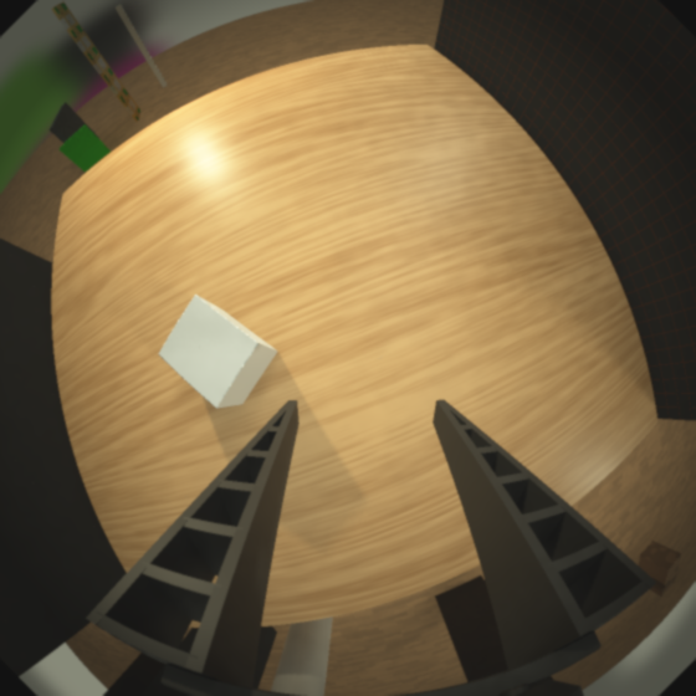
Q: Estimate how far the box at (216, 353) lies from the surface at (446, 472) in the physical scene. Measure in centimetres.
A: Somewhere around 22.8 centimetres.
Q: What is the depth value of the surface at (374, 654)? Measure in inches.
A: Estimated at 38.2 inches.
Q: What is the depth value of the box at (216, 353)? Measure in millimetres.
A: The box at (216, 353) sits about 207 millimetres away.
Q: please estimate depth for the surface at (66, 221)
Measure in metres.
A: About 0.301 metres from the camera.
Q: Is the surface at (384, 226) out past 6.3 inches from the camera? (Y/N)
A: Y
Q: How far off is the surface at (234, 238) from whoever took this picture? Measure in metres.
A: 0.279 metres, roughly.
